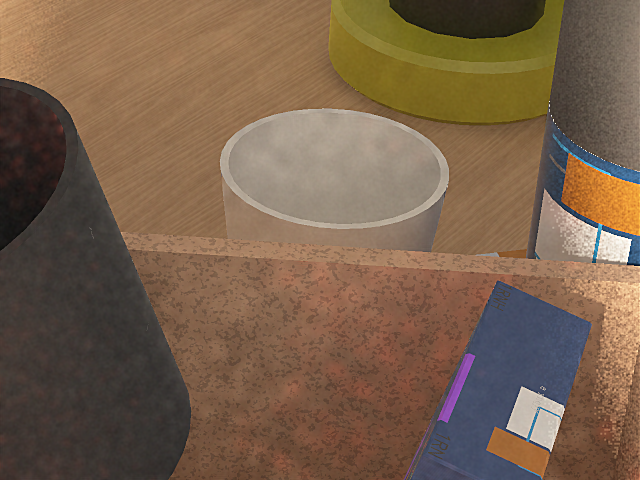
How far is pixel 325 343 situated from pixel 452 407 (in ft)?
0.36

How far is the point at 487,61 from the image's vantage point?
0.84 meters

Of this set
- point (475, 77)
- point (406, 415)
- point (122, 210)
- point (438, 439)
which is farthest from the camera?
point (475, 77)

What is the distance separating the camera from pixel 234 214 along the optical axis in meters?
0.60

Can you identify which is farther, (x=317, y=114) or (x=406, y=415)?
(x=317, y=114)

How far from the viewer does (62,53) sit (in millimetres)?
893

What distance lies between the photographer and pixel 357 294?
1.781 ft

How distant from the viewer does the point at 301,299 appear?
21.44 inches

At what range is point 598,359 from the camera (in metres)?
0.55

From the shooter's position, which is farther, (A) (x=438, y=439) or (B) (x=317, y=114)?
(B) (x=317, y=114)

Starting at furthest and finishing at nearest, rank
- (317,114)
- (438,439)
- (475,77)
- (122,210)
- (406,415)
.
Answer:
(475,77) → (122,210) → (317,114) → (406,415) → (438,439)

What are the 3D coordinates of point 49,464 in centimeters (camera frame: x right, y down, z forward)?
(-6.8, 5.7, 44.0)

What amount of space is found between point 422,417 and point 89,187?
18.2 centimetres

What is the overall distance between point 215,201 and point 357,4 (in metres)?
0.15

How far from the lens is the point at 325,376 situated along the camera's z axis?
561 millimetres

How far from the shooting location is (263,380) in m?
0.56

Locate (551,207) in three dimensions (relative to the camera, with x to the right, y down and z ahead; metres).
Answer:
(0.075, -0.011, 0.566)

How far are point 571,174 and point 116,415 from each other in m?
0.18

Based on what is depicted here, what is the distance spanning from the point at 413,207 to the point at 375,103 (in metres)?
0.24

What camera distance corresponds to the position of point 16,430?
429mm

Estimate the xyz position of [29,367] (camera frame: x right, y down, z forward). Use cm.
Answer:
(-7.0, 3.1, 42.0)

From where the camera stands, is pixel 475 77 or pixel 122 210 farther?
pixel 475 77

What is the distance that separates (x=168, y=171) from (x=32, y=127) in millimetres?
346
